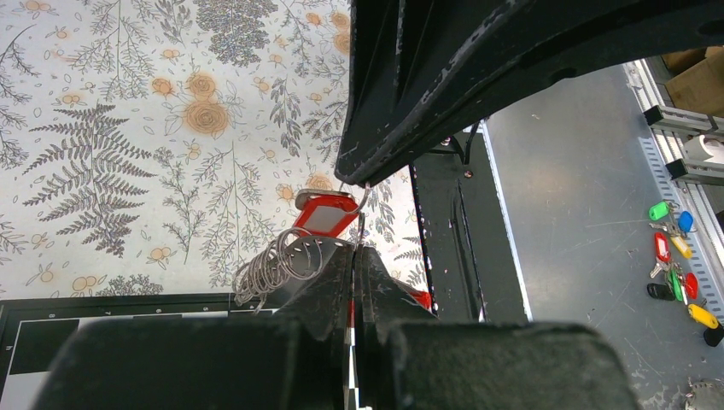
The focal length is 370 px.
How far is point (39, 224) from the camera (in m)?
0.307
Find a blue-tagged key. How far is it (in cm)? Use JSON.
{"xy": [685, 218], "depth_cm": 59.7}
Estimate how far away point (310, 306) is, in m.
0.083
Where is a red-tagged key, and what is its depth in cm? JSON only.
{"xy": [659, 239], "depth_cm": 55.9}
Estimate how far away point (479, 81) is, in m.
0.103
